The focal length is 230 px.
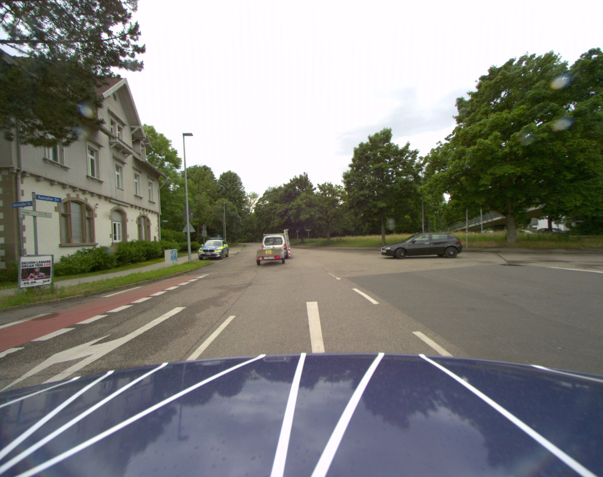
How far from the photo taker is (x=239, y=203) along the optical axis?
213 feet

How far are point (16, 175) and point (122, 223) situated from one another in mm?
9096

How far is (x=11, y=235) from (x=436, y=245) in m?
19.6

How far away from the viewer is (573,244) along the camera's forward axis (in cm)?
1577

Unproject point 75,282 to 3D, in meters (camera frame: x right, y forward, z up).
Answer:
(-9.74, 10.07, -1.88)

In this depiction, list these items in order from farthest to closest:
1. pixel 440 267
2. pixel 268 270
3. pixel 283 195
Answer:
1. pixel 283 195
2. pixel 268 270
3. pixel 440 267

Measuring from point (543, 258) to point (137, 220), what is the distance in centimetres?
2885

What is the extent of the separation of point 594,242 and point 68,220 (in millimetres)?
33902

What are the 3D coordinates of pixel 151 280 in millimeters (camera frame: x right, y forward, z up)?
(-6143, 9519, -1735)

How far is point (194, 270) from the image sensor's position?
13052 mm

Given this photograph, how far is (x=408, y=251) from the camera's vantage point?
12.6m

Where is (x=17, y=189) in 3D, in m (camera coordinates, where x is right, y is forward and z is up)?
(-12.11, 9.98, 2.10)

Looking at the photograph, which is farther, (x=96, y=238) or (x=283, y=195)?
(x=283, y=195)

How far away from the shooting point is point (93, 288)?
828 cm

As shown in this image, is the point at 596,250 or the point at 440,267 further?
the point at 596,250

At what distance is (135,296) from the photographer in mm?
7277

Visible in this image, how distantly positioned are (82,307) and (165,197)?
113 ft

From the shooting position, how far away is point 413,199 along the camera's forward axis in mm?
25394

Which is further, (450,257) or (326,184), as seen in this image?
(326,184)

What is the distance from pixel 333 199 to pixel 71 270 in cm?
2603

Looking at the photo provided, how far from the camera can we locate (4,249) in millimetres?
9787

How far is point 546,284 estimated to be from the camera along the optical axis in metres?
6.38

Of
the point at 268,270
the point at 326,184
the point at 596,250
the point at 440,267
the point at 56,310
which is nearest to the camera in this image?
the point at 56,310
